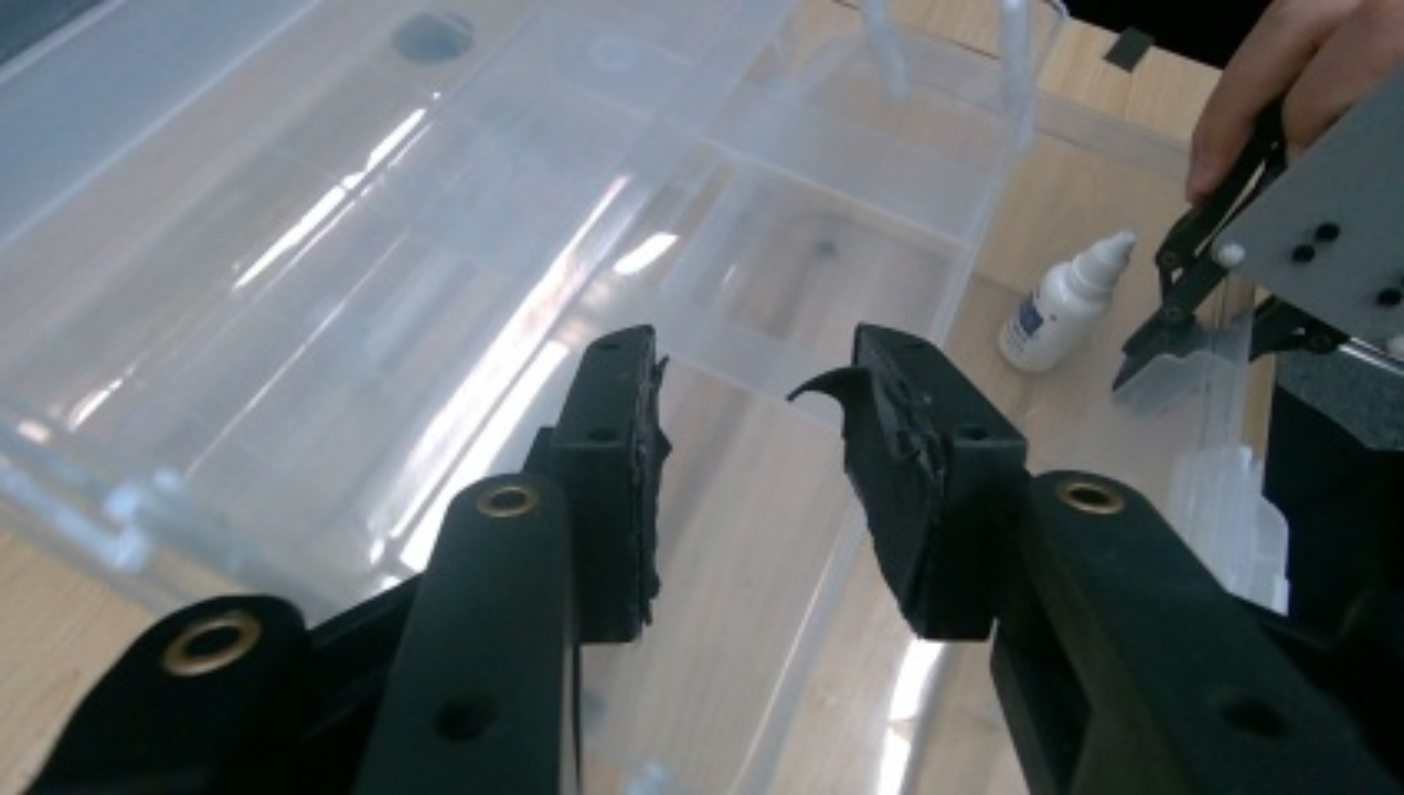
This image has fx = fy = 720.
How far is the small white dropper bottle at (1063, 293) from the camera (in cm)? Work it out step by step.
Actual size: about 2.8 cm
Edge pixels: (1044, 278), (1096, 319)
Size in pixels = sqrt((1096 - 1044)^2 + (319 - 278)^2) = 66 px
Depth = focal length * actual size / size in pixels = 720 * 2.8 / 66 = 30.5 cm
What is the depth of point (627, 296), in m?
0.362
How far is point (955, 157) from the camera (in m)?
0.424
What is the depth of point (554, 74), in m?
0.435
